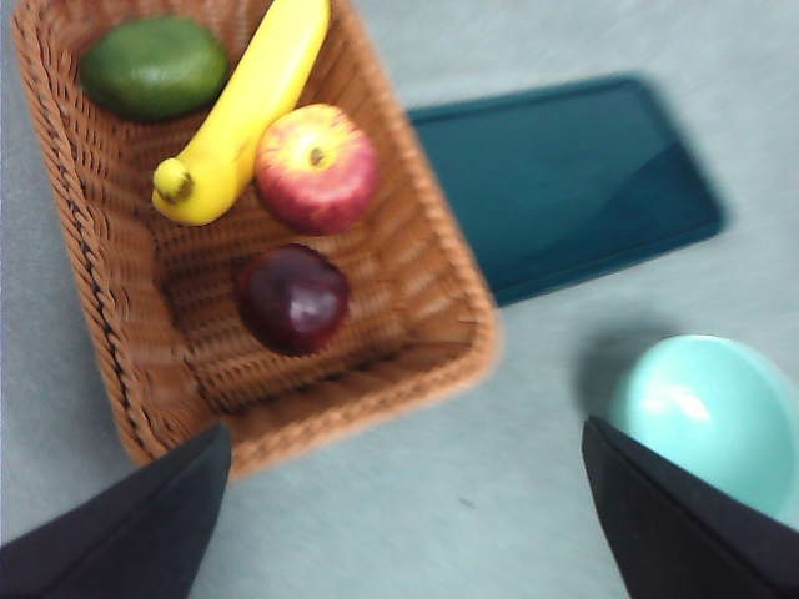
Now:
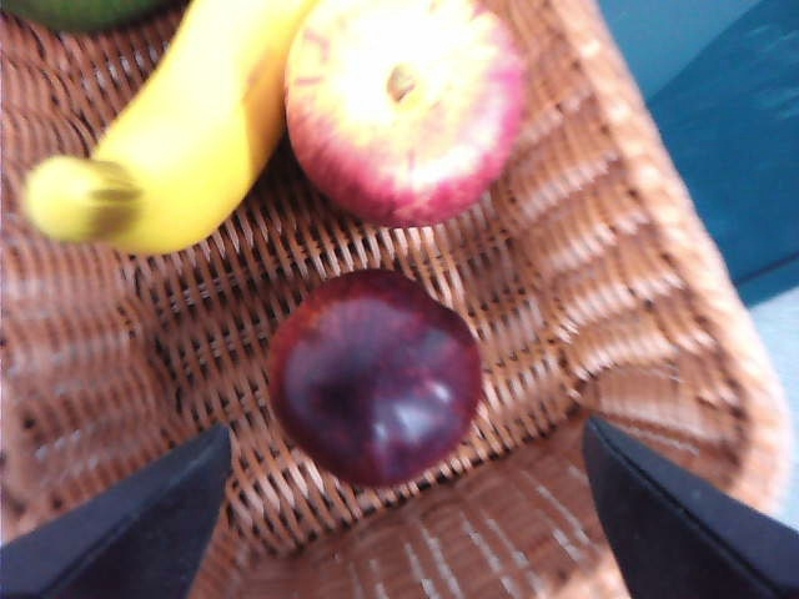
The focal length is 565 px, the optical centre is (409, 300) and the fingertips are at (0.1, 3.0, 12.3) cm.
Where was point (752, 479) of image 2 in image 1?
[476, 350]
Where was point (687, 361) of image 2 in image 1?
[453, 304]
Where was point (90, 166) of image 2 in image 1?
[183, 164]
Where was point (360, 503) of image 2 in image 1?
[280, 386]
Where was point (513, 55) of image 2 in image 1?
[370, 148]
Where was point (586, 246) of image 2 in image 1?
[409, 252]
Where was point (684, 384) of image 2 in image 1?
[452, 316]
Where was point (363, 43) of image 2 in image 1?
[300, 136]
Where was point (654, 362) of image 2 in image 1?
[441, 310]
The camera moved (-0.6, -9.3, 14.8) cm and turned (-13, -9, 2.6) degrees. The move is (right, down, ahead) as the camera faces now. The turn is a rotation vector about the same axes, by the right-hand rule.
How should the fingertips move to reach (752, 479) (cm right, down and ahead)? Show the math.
Same point in image 1: (476, 350)
Lens distortion: small
Without the rotation = (476, 350) rotated by (13, 9, -2.6) degrees = (569, 215)
Disparity in y = 215 − 479 = -264 px
Pixels from centre = 215 − 300 = -85 px
Depth = (focal length × move down − pixels from centre × move ahead) ÷ disparity = (565 × (-9.3) − (-85) × 14.8) ÷ (-264) = (-5254.5 − (-1258)) ÷ (-264) = -3996.5 ÷ (-264) = 15.1 cm
Right of the camera = (x − centre x) × depth ÷ focal length = (752 − 409) × 15.1 ÷ 565 = 9.2 cm
Down from the camera = (y − centre y) × depth ÷ focal length = (479 − 300) × 15.1 ÷ 565 = 4.8 cm
From the fingertips = (right, down, depth) − fingertips = (9.2, 4.8, 15.1) − (0.1, 3.0, 12.3) = (9.1, 1.8, 2.8) cm
Would closing now pinch that exact spot? no
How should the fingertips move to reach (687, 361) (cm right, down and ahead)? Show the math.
Same point in image 1: (453, 304)
Lens distortion: small
Without the rotation = (453, 304) rotated by (13, 9, -2.6) degrees = (544, 168)
Disparity in y = 168 − 361 = -193 px
Pixels from centre = 168 − 300 = -132 px
Depth = (focal length × move down − pixels from centre × move ahead) ÷ disparity = (565 × (-9.3) − (-132) × 14.8) ÷ (-193) = (-5254.5 − (-1953.6)) ÷ (-193) = -3300.9 ÷ (-193) = 17.1 cm
Right of the camera = (x − centre x) × depth ÷ focal length = (687 − 409) × 17.1 ÷ 565 = 8.4 cm
Down from the camera = (y − centre y) × depth ÷ focal length = (361 − 300) × 17.1 ÷ 565 = 1.8 cm
From the fingertips = (right, down, depth) − fingertips = (8.4, 1.8, 17.1) − (0.1, 3.0, 12.3) = (8.3, -1.2, 4.8) cm
Would closing now pinch that exact spot? no
